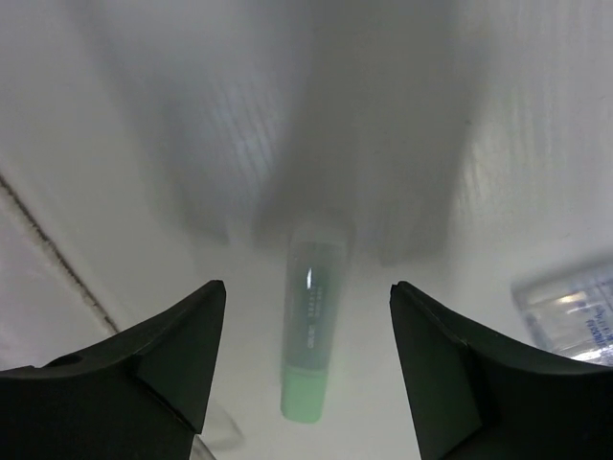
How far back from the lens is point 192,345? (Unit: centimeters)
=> About 11 cm
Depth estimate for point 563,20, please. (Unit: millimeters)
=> About 104 mm
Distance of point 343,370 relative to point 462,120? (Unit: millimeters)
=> About 135 mm
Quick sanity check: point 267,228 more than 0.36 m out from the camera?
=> No
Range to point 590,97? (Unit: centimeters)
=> About 11 cm
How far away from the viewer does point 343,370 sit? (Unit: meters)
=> About 0.20 m
